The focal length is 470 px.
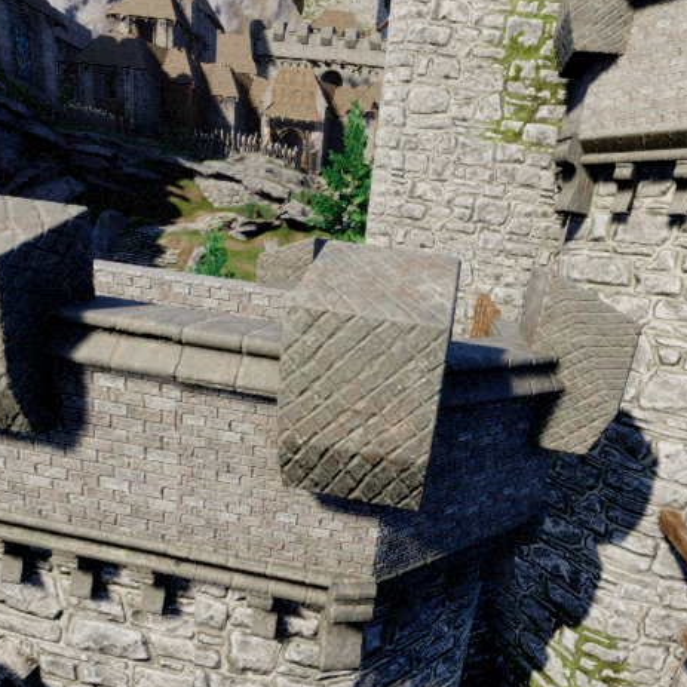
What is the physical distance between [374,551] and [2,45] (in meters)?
45.4

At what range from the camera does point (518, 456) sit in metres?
6.02

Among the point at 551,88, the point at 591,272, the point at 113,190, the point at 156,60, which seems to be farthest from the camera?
the point at 156,60

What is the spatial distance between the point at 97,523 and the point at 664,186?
10254 millimetres

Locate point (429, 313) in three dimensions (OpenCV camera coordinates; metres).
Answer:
(0.70, -0.22, 3.81)

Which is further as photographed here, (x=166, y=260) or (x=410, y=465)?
(x=166, y=260)

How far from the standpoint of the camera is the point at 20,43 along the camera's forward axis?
128 feet

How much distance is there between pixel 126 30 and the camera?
171ft

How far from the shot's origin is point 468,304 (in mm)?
11888

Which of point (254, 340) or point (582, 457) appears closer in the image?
point (254, 340)

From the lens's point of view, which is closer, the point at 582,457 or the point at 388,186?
the point at 582,457

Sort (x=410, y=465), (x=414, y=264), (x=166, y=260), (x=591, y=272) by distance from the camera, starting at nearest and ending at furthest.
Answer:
(x=410, y=465) → (x=414, y=264) → (x=591, y=272) → (x=166, y=260)

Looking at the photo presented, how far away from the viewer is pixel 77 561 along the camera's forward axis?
19.4 feet

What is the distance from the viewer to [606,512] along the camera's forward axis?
909 cm

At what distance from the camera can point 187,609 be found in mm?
6152

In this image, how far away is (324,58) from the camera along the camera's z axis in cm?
6100

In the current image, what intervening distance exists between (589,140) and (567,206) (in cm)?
120

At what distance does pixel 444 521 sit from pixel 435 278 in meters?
3.01

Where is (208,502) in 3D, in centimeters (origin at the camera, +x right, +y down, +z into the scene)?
(-146, 176, 519)

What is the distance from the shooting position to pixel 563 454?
9.93 meters

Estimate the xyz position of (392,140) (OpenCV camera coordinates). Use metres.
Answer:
(1.21, -4.71, 11.70)

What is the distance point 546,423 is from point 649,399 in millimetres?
3971

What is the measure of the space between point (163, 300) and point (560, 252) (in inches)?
335
